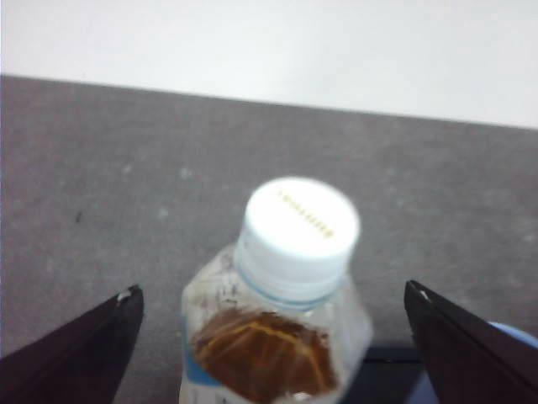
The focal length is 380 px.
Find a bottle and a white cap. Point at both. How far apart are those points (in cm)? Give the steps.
Bottle: pixel (277, 326), depth ≈ 10.0 cm
White cap: pixel (301, 225), depth ≈ 9.6 cm
Offset in the image plane ≈ 2.7 cm
Depth offset = 10.0 − 9.6 = 0.4 cm
Total distance = √(offset in the image plane² + depth offset²) = √(2.7² + 0.4²) = 2.7 cm
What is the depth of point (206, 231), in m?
0.389
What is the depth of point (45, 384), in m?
0.079
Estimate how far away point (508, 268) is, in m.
0.418
